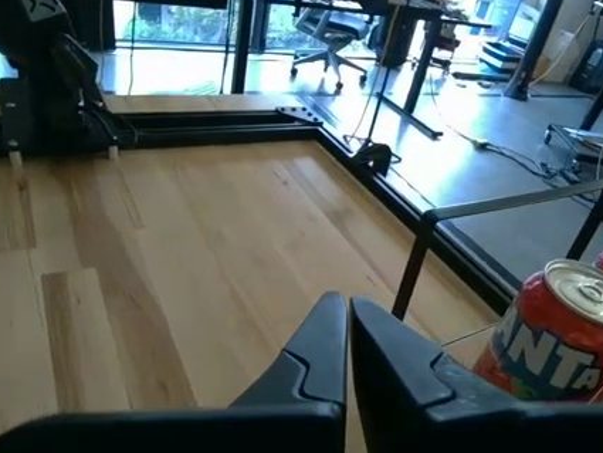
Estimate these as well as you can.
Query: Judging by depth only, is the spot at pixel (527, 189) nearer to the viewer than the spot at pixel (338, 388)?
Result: No.
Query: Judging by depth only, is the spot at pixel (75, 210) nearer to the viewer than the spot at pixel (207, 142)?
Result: Yes.
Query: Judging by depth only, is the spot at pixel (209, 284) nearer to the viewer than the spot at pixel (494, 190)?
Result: Yes.
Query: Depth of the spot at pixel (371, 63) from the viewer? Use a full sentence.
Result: The distance from the camera to the spot at pixel (371, 63) is 387.3 centimetres.
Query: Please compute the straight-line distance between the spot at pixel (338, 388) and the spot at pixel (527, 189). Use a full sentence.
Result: The Euclidean distance from the spot at pixel (338, 388) to the spot at pixel (527, 189) measures 319.2 centimetres.
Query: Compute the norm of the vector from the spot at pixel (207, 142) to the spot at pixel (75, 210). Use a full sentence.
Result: The actual distance between the spot at pixel (207, 142) and the spot at pixel (75, 210) is close to 23.1 centimetres.
